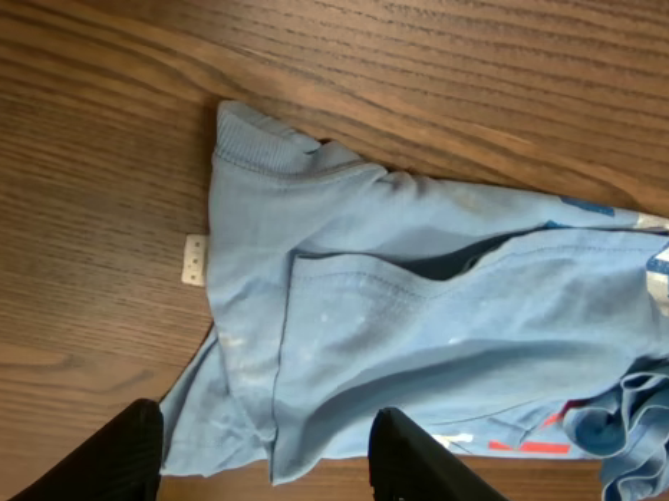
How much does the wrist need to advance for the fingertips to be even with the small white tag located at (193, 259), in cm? 12.3 centimetres.
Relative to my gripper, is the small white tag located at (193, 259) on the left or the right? The answer is left.
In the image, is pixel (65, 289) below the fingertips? No.
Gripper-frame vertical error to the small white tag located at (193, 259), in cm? The gripper should go 2.2 centimetres down.
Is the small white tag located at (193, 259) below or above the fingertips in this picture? In the picture, the small white tag located at (193, 259) is above the fingertips.
